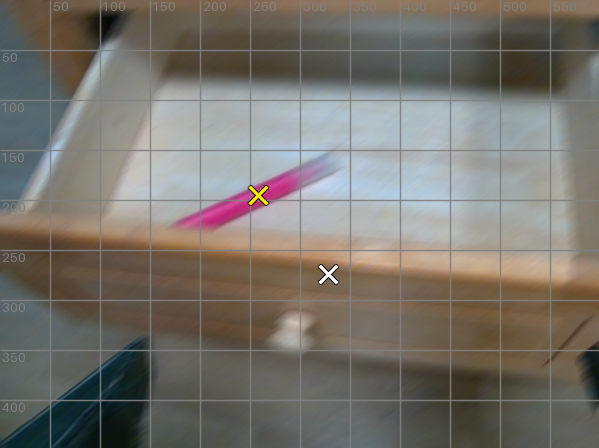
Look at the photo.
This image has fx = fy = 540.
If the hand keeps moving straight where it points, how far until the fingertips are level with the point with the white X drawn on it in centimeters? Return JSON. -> {"result_cm": 12.7}
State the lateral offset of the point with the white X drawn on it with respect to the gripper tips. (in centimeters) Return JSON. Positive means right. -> {"right_cm": -0.2}
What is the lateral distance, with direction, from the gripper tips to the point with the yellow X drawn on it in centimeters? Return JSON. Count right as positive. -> {"right_cm": -5.0}
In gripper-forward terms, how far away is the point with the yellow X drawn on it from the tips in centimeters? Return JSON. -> {"result_cm": 26.5}
